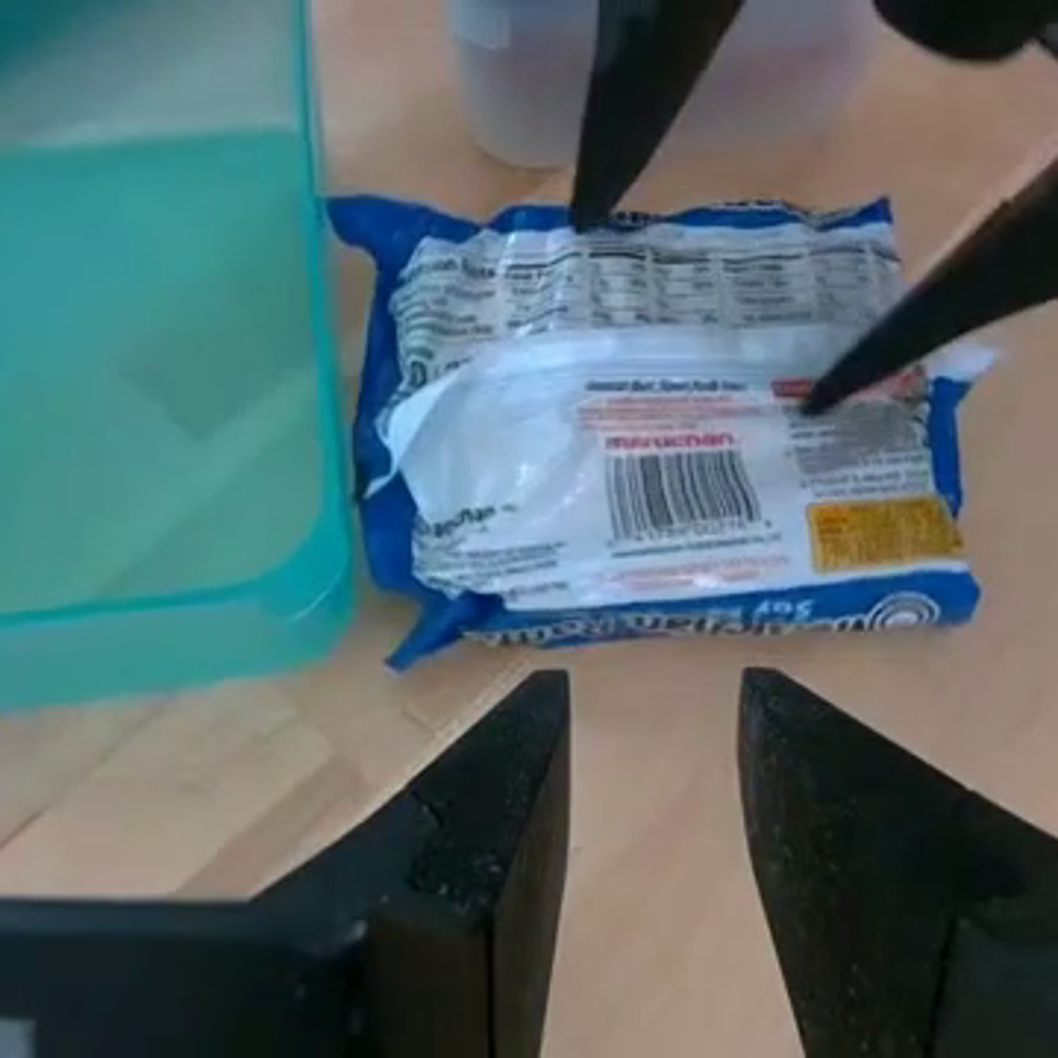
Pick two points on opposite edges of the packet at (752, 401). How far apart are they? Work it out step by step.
Real size ≈ 14.7 cm
Opposite edges: (354, 434), (969, 384)
Apparent size = sqrt((969 - 354)^2 + (434 - 384)^2) = 617 px
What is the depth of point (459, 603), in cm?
20.3
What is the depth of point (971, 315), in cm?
18.1
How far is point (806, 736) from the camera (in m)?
0.09
